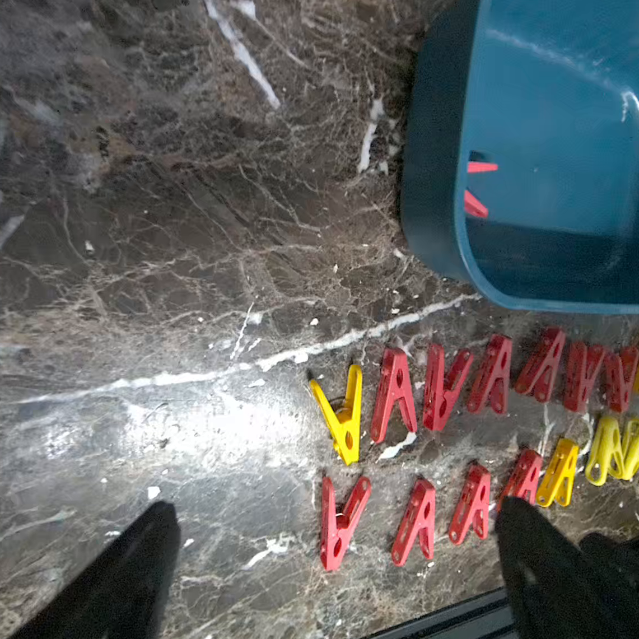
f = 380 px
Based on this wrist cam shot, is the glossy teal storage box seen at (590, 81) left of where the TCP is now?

No.

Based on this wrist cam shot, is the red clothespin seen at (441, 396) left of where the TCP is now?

No.

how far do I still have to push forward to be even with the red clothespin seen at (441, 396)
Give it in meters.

0.132 m.

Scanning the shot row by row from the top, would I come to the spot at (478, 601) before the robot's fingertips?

No.

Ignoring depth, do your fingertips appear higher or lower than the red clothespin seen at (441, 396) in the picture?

Lower.

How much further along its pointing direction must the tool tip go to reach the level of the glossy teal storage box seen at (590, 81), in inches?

9.6 in.

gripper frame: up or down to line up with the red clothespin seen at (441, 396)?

Down.

